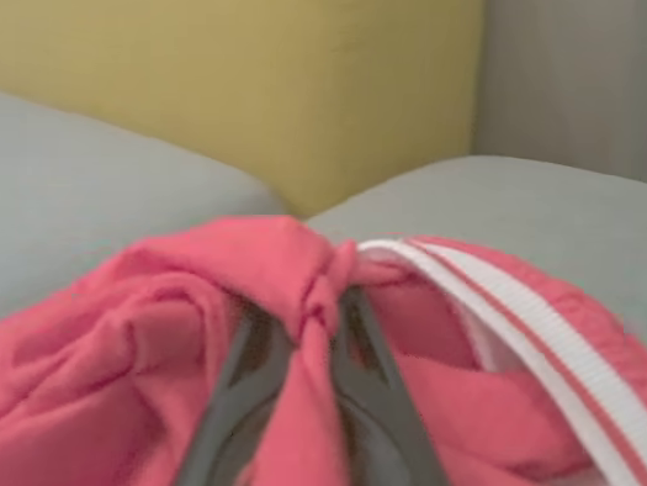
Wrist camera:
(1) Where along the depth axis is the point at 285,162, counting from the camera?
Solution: 29.0 inches.
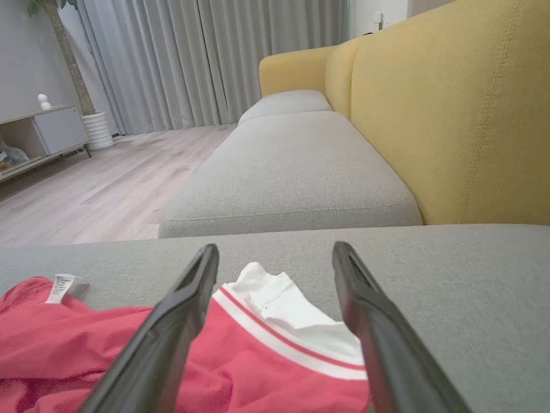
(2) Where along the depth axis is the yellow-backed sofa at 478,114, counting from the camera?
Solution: 17.4 inches.
